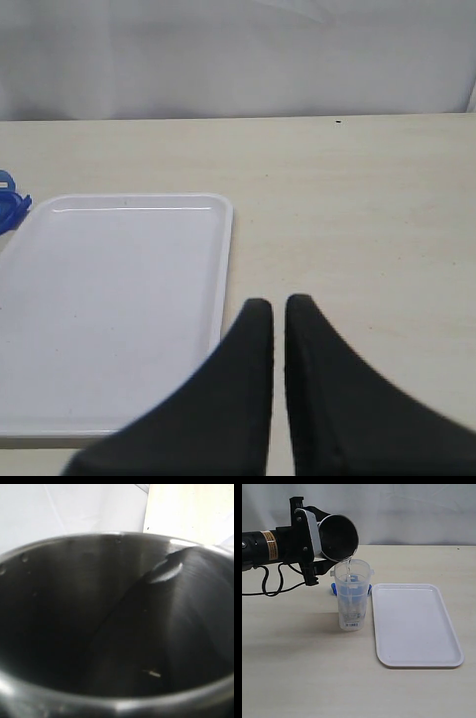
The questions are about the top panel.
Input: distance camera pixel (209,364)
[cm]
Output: Looks like 8 centimeters.
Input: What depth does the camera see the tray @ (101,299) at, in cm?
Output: Looks like 41 centimeters.
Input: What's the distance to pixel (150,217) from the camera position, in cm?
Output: 50 centimeters or so.
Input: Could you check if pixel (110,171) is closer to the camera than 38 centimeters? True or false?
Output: False.
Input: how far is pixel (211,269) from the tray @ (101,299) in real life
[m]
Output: Looks like 0.09 meters.
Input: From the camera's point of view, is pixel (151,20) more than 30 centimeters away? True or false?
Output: True.
